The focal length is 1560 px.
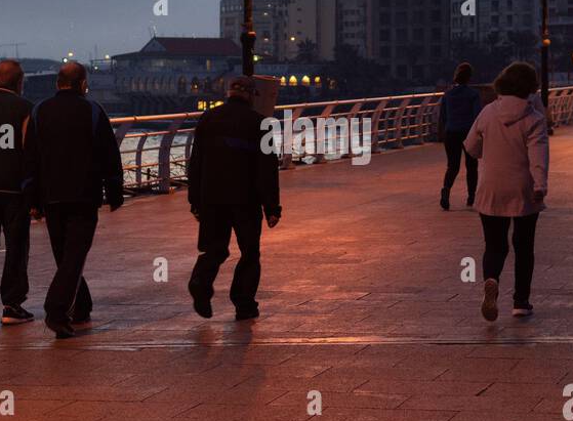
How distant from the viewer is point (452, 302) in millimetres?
10976

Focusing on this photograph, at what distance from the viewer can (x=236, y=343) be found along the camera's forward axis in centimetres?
940

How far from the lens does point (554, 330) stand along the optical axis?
9.66 metres

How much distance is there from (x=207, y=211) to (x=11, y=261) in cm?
136

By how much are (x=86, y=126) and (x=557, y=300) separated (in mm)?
3582

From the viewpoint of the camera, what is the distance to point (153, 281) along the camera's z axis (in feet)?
40.8

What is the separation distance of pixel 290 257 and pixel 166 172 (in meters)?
8.33

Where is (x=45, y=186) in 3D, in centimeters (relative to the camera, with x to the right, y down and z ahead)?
(-151, -15, 977)

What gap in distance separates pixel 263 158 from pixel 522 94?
5.82 ft

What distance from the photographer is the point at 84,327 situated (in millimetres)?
10110

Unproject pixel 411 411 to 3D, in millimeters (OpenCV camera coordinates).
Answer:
(587, 942, 7315)

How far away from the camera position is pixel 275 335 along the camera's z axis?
9681 millimetres

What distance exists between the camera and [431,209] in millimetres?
18317

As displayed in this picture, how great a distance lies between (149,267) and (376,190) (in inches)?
334

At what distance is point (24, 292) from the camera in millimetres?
10396

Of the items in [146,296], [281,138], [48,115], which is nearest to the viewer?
[48,115]

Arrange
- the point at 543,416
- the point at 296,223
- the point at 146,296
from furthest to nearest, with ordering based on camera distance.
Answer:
the point at 296,223
the point at 146,296
the point at 543,416

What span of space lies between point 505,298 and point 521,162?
48.4 inches

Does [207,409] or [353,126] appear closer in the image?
[207,409]

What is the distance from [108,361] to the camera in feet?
29.0

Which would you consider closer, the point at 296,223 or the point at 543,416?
the point at 543,416

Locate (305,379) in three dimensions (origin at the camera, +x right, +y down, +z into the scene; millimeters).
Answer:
(102, 886, 8179)

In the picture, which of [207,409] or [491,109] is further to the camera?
[491,109]
